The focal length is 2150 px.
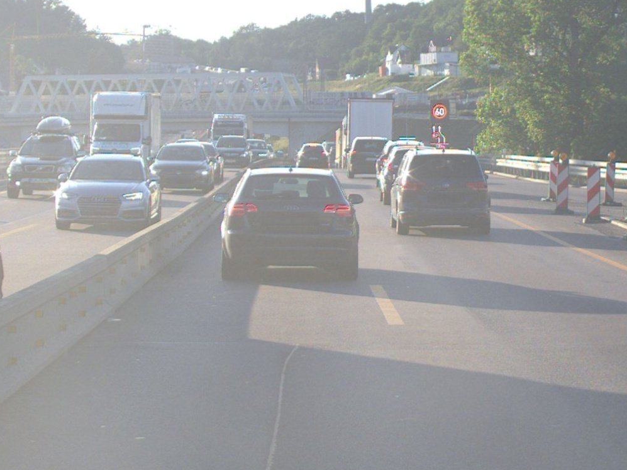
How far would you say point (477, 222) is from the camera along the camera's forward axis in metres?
39.8

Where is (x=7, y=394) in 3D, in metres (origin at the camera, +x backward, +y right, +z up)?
(-12.96, -1.83, -0.95)

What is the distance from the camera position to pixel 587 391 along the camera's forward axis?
48.5ft

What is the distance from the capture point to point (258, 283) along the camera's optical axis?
1037 inches

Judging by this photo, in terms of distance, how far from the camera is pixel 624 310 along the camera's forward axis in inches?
877

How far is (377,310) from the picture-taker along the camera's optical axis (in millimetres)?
22068

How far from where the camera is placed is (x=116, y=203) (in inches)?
1645

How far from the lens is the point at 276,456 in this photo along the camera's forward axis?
11.5m

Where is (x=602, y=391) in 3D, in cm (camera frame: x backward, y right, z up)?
(-1477, 198, -107)

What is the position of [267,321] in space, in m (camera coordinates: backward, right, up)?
(-20.72, -0.44, -0.83)

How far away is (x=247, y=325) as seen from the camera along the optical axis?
66.2 ft

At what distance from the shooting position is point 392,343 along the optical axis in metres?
18.5
